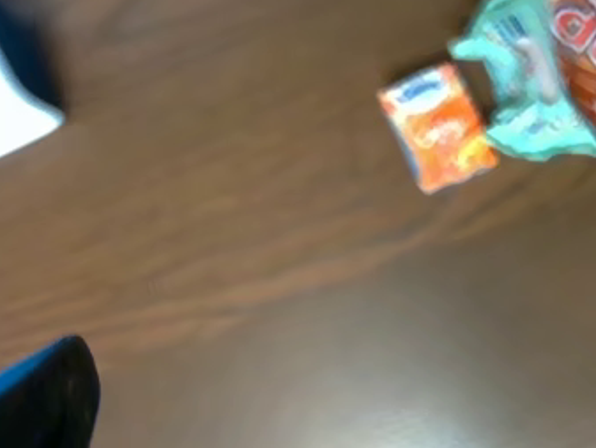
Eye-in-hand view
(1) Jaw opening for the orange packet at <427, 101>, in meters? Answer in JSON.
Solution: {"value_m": 0.054}
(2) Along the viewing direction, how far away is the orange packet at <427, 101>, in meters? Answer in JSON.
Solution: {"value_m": 0.375}
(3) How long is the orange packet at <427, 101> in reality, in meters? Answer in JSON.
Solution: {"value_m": 0.077}
